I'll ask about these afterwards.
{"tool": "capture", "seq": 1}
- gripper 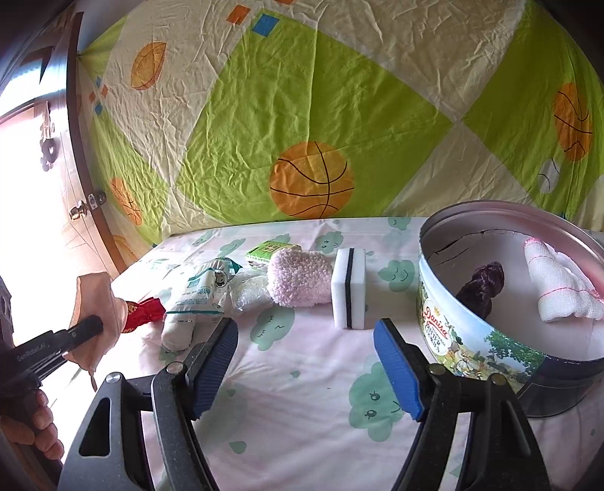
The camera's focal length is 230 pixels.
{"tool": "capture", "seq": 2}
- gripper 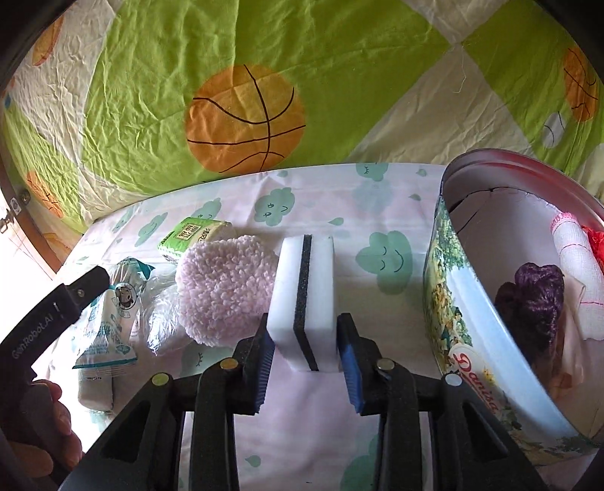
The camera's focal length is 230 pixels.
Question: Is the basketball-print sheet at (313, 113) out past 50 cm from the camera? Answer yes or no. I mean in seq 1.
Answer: No.

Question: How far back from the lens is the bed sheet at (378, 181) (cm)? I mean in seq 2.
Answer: Depth: 24.4 cm.

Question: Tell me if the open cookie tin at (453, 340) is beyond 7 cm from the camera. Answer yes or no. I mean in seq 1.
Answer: Yes.

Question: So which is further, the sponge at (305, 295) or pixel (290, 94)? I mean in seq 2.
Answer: Pixel (290, 94) sits farther back.

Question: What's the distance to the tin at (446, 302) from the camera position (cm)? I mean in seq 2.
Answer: 9.7 cm or so.

